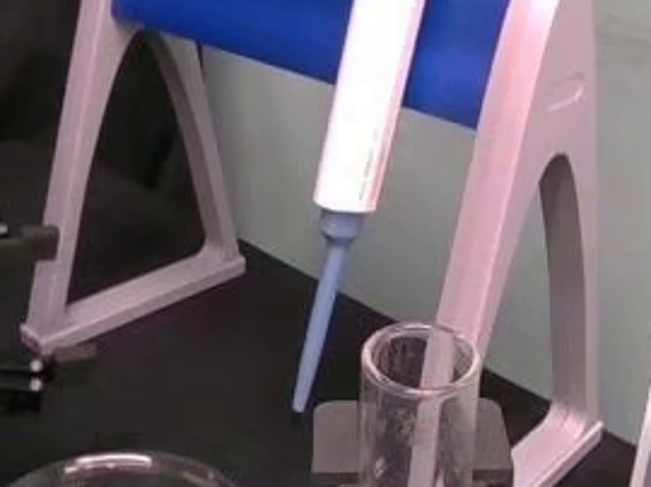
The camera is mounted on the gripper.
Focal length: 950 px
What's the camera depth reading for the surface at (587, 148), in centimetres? Close to 41.3 centimeters.
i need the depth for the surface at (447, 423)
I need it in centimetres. Roughly 13.7 centimeters from the viewpoint.
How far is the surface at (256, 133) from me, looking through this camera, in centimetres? It's about 115.0 centimeters away.
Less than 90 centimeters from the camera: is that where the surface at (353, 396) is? yes
